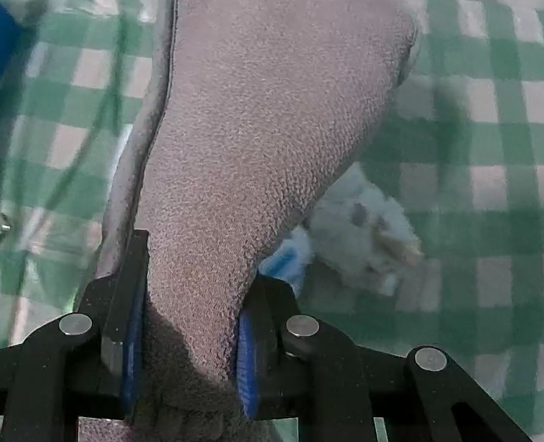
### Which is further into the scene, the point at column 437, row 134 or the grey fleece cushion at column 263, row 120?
The point at column 437, row 134

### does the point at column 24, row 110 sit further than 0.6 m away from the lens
Nope

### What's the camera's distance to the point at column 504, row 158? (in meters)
0.295 m

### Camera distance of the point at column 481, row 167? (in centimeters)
29.5 cm

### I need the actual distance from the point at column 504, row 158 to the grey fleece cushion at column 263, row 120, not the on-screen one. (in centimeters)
25.8 cm

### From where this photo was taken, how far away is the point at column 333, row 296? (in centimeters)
28.0 cm

